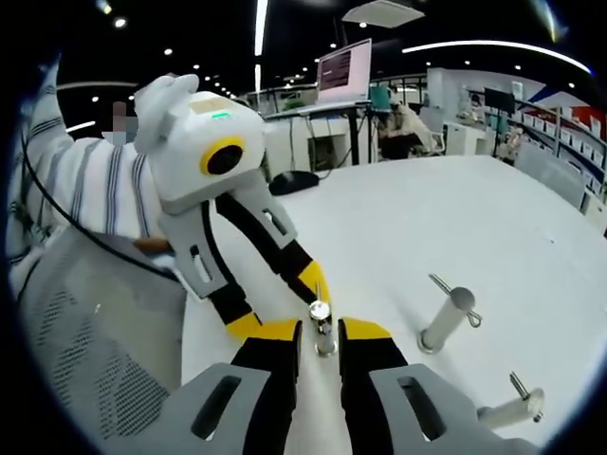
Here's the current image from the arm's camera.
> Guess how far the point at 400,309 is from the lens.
About 16.4 cm.
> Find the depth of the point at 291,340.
About 8.3 cm.
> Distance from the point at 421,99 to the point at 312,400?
About 615.1 cm.
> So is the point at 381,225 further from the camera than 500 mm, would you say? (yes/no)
No.
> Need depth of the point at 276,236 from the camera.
About 14.8 cm.
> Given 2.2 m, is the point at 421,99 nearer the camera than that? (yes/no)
No.
